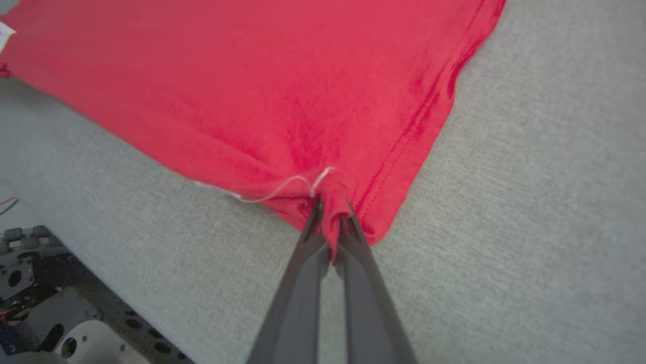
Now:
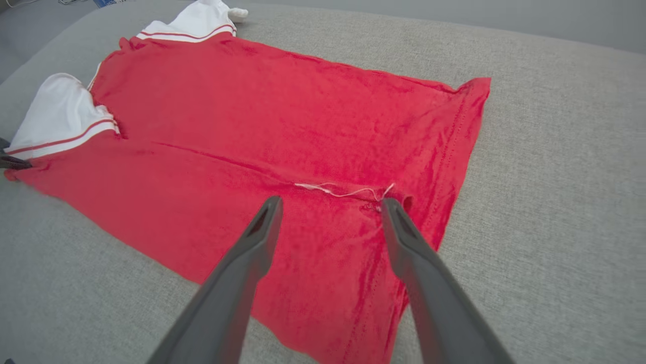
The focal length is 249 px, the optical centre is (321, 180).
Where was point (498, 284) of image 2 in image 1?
[539, 115]
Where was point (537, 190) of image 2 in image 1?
[585, 45]
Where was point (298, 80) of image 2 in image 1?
out of view
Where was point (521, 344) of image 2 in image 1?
[557, 166]
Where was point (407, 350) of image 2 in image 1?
[442, 161]
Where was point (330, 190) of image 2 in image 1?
moved
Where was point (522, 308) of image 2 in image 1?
[561, 137]
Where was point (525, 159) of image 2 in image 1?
[576, 19]
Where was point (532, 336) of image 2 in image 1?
[568, 160]
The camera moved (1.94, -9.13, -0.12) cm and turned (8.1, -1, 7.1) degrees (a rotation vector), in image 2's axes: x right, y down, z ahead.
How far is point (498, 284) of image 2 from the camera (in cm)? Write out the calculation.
Same point in image 1: (539, 115)
Lens distortion: too large to triangulate
Estimated depth ≈ 13.9 cm
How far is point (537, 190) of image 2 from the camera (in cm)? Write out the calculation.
Same point in image 1: (585, 45)
Lens distortion: too large to triangulate
Estimated depth ≈ 15.8 cm
